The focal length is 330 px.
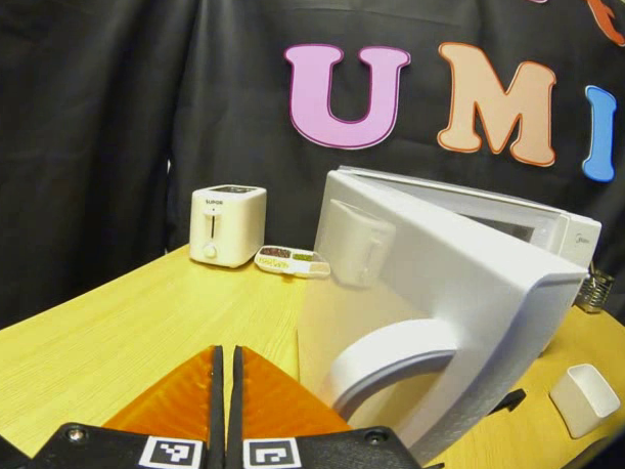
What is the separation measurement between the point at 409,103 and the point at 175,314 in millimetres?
672

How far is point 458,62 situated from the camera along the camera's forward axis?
61.4 cm

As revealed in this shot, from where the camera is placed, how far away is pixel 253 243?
662mm

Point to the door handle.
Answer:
[386, 352]

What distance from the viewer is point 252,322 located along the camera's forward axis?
425 mm

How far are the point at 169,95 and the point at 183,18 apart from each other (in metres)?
0.27

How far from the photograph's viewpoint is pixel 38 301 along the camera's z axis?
1.345 feet

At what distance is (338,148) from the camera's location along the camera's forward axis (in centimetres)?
75.3

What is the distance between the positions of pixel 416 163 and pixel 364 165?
0.12 meters

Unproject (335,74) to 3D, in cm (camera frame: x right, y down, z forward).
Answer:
(7.5, -42.9, 70.3)

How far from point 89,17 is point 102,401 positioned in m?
0.71

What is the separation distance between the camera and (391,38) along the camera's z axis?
0.64 m

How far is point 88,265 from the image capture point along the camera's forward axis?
1.808 feet

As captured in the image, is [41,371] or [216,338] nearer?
[41,371]

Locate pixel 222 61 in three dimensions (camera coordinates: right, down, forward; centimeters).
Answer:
(-21.7, -52.4, 73.8)

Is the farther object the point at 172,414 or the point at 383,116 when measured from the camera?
the point at 383,116

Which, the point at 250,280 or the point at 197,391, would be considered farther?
the point at 250,280

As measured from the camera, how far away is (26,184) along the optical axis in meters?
0.36
